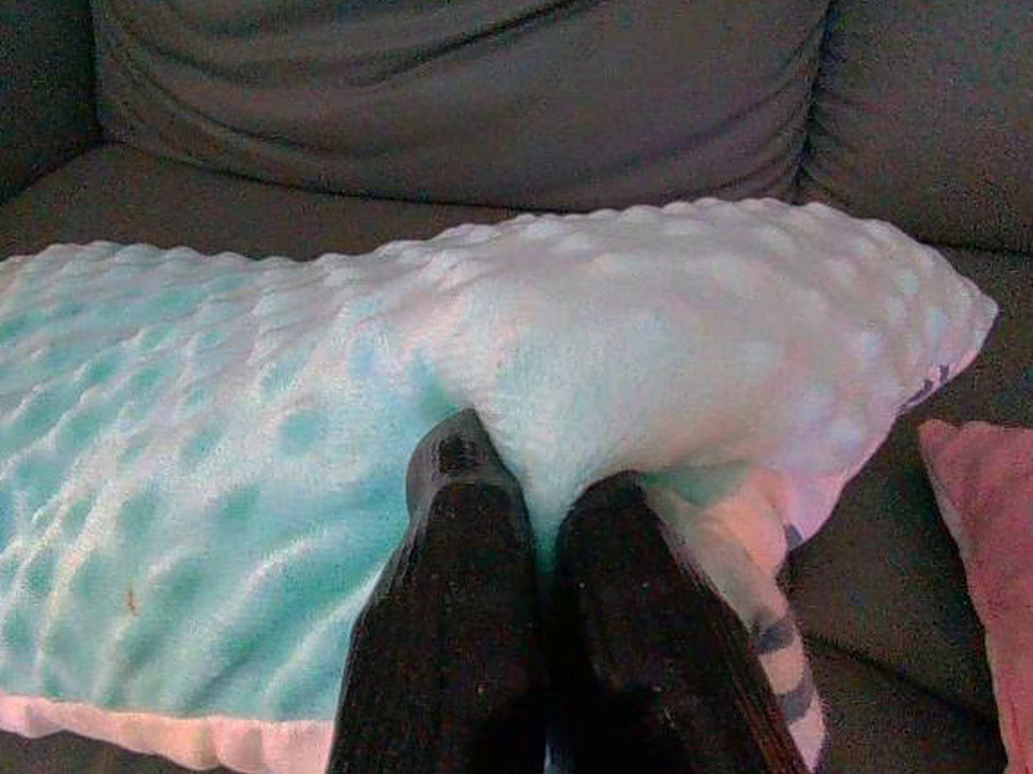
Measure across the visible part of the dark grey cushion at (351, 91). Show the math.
Physical size: about 45.8 cm
Endpoints: (101, 91), (810, 91)
Size in the image = 810 - 101 = 709 px
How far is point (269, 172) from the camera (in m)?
0.47
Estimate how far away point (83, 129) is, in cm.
50.9
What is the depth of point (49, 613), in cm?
13.3
